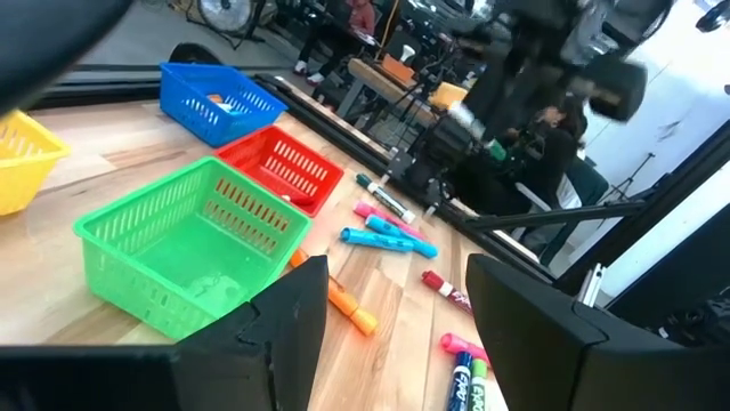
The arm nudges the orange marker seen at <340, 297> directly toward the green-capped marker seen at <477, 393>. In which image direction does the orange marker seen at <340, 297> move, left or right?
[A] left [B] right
B
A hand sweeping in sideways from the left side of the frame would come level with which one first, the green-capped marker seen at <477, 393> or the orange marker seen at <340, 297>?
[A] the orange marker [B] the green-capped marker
A
